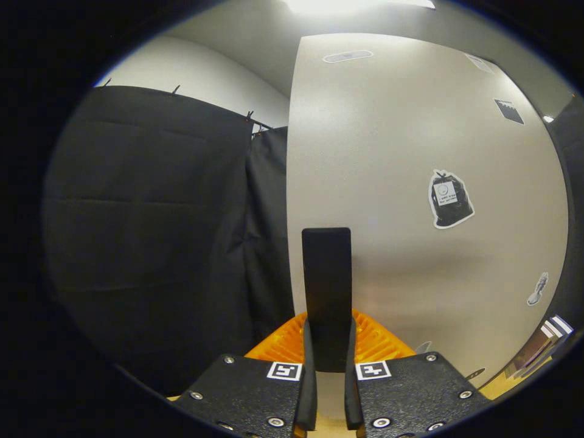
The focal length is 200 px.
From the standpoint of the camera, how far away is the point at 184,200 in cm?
89.6

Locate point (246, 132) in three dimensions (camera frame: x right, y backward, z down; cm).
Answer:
(-36.2, -127.7, -70.4)

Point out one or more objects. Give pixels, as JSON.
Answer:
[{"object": "black vertical door handle", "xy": [326, 292]}]

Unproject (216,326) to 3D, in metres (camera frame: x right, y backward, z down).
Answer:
(-0.454, -0.869, 0.658)

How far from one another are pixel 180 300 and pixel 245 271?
45.6 cm

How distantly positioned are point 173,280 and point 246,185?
79.5cm

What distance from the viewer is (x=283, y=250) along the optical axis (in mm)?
1064

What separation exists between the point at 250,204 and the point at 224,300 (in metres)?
0.673

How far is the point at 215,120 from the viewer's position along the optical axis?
1.055 metres

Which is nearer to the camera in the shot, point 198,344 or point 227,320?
point 198,344

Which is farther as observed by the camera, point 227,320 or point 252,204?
point 252,204

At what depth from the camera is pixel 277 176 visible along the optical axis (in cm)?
121.5

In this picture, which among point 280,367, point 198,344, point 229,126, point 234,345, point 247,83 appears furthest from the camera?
point 247,83

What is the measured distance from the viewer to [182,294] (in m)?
0.791

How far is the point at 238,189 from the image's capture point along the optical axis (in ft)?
3.901

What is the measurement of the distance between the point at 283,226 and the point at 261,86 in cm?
200.5

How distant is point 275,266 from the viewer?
1.063 metres

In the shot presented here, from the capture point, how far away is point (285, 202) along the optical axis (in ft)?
3.751
